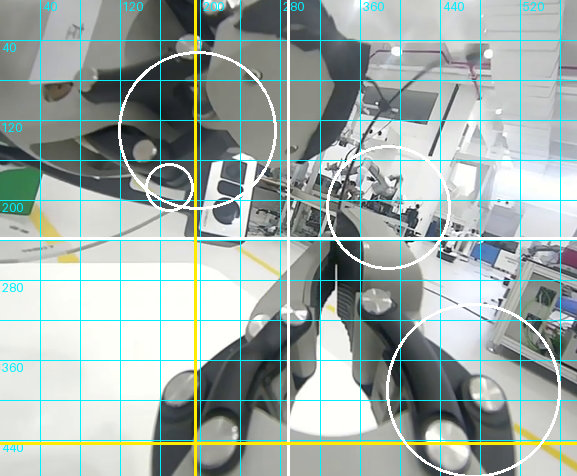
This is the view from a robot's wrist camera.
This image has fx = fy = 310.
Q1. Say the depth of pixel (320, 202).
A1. Roughly 414 cm.

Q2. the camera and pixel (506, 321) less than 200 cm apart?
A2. No.

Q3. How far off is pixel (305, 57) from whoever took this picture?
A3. Roughly 9 cm.

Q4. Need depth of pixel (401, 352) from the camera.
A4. Roughly 7 cm.

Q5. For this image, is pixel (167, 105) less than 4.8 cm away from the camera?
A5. No.

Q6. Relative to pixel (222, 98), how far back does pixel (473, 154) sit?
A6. Roughly 544 cm.

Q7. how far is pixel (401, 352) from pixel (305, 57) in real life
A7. Roughly 9 cm.

